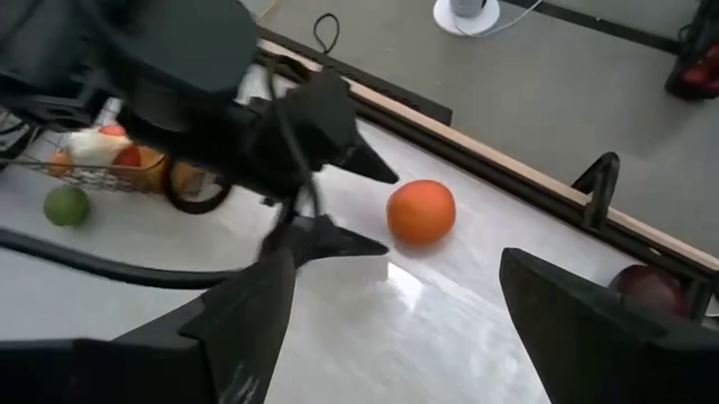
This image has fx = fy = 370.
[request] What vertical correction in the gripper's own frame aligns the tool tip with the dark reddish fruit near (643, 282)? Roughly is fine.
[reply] 14 centimetres down.
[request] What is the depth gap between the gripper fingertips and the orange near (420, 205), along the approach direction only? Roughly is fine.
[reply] 27 centimetres.
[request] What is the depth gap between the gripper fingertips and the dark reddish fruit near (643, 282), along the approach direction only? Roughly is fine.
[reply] 21 centimetres.
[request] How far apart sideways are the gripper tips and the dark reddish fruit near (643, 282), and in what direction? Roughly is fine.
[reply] 26 centimetres right.
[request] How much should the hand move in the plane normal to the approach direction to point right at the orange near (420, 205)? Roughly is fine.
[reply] 5 centimetres right / 9 centimetres down.
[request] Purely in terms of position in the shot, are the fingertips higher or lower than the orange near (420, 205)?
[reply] Lower.
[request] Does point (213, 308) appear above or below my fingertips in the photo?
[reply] Below.
